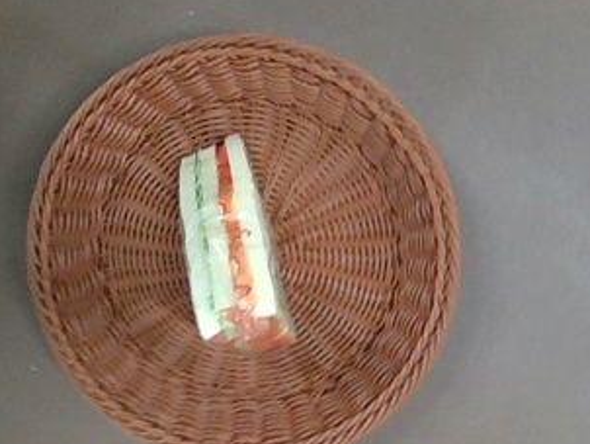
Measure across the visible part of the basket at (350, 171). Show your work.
Real size ≈ 29.1 cm
Edges: (30, 252), (460, 252)
Apparent size = 460 - 30 = 430 px
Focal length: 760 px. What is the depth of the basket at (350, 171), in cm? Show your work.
Distance from the camera = focal length × real size / apparent size = 760 × 29.1 / 430 = 51.4 cm
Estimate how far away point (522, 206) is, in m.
0.552
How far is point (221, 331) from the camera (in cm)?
44.4
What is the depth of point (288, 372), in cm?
56.8
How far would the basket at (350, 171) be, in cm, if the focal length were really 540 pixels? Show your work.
Distance from the camera = focal length × real size / apparent size = 540 × 29.1 / 430 = 36.5 cm
